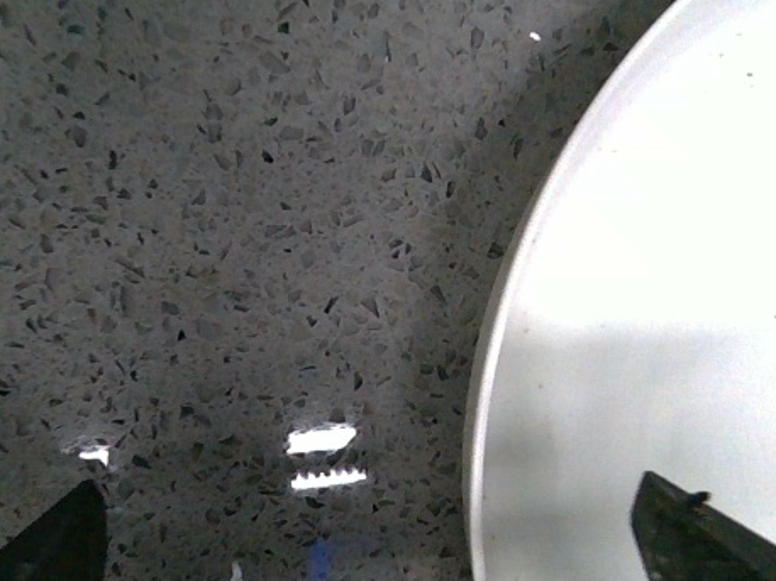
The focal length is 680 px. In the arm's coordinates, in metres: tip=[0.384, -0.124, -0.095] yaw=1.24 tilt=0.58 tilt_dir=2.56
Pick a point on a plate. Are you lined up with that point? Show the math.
Plate: at (659, 332)
Going straight down, the gripper lands at: (351, 493)
Offset right in the picture ≈ 0.054 m
Offset up in the picture ≈ 0.028 m
Picture right, in the arm's axes = (cos(yaw), sin(yaw)) = (cos(1.24), sin(1.24)) = (0.325, 0.946)
Picture up, in the arm's axes = (-sin(yaw), cos(yaw)) = (-0.946, 0.325)
Move = offset right × picture right + offset up × picture up = 0.054 × (0.325, 0.946) + 0.028 × (-0.946, 0.325) = (-0.009, 0.060) m
Target = tip + move = (0.384, -0.124) + (-0.009, 0.060) = (0.375, -0.064) m
Length of the move = √((-0.009)² + 0.060²) = 0.061 m
Lined up (within 0.02 m)? 0.061 ≥ 0.02, so no
